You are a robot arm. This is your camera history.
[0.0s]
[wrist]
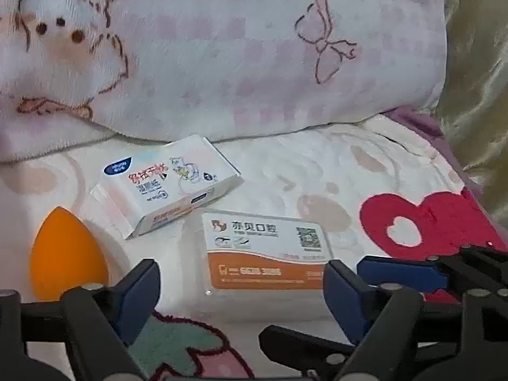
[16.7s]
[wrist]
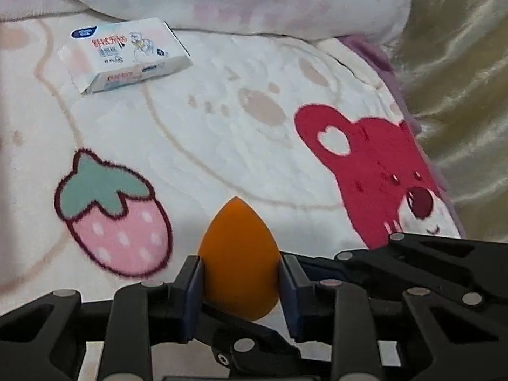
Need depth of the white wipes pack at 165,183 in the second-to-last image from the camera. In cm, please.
24.2
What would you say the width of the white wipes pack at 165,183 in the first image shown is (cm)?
4.8
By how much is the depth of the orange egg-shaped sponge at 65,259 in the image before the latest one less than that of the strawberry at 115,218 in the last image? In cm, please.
5.4
